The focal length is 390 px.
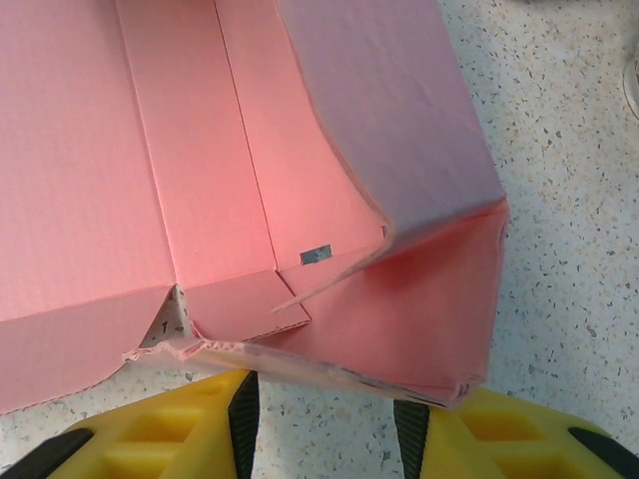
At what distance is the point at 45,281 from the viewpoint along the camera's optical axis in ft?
0.450

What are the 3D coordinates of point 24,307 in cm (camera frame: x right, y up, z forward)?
(-10.3, -2.2, 13.4)

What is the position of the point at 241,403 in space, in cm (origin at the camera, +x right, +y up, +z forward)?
(-1.6, -3.1, 7.6)

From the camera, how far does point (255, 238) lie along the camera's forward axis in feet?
0.529

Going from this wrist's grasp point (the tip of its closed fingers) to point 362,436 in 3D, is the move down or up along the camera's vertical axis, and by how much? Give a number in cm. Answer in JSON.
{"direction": "down", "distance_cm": 4.5}

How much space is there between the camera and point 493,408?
6.9 cm

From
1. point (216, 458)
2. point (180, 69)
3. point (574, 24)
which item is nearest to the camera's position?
point (216, 458)

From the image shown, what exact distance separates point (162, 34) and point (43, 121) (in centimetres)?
5.9

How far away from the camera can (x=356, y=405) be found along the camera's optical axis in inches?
6.38

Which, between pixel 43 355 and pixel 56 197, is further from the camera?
pixel 56 197

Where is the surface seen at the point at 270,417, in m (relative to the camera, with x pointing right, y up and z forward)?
(-0.020, -0.068, 0.152)

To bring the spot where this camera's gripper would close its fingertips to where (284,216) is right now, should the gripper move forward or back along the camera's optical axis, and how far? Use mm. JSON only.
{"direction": "forward", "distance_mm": 57}

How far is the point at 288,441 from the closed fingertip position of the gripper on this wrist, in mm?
75

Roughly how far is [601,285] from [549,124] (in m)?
0.093

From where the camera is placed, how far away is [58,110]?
0.147m

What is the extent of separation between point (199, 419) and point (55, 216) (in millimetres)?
114

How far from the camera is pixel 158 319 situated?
0.479ft

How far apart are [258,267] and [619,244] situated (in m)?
0.202

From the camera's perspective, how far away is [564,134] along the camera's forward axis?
0.719 feet

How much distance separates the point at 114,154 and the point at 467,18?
0.638ft

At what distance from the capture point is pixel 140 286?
146 mm

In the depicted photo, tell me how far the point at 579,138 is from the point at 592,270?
0.076 metres

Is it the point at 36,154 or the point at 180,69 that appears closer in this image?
the point at 36,154

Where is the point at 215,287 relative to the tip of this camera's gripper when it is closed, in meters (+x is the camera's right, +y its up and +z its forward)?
(-0.042, 0.017, 0.059)

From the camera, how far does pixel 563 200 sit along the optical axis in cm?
21.1

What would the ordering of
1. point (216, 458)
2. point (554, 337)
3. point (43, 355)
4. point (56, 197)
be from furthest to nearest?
point (554, 337) > point (56, 197) > point (43, 355) > point (216, 458)

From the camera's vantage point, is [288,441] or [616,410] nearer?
[288,441]
